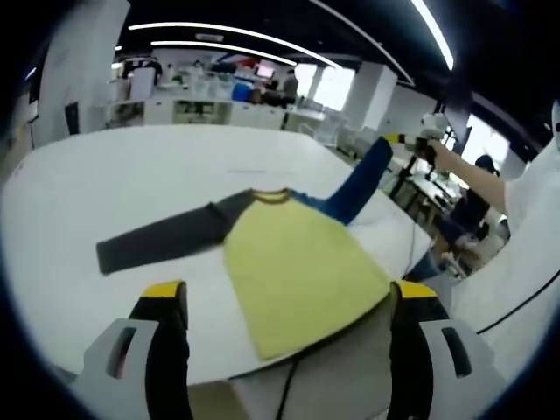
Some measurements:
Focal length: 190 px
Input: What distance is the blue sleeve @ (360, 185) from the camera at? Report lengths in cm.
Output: 51.6 cm
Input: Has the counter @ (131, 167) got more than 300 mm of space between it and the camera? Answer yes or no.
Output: yes
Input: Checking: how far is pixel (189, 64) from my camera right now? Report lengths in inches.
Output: 208.2 in
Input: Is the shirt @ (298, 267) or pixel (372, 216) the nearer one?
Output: the shirt @ (298, 267)
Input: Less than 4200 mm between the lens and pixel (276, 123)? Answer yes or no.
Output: yes
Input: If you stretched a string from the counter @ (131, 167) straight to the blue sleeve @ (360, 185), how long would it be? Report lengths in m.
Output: 0.767 m
